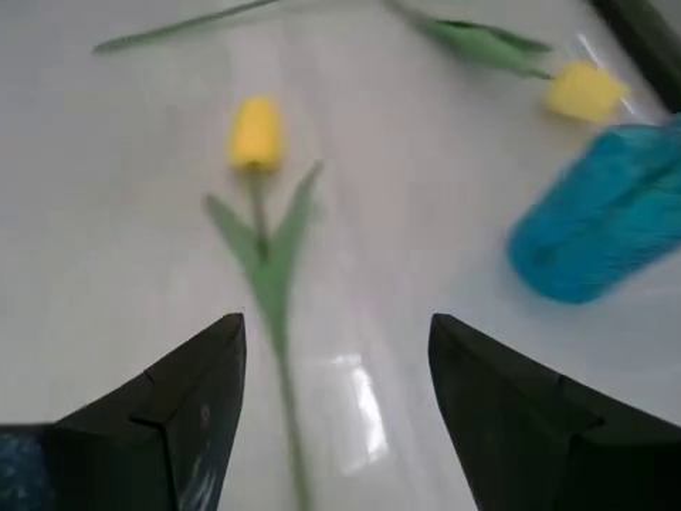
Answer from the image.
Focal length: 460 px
**Question:** Would a gripper starting at the right edge of the image have less or more risk of hitting the blue vase than one at the left edge?
**Answer:** more

**Question:** Would pulling the blue vase to the right bring it closer to the centre of the photo?
**Answer:** no

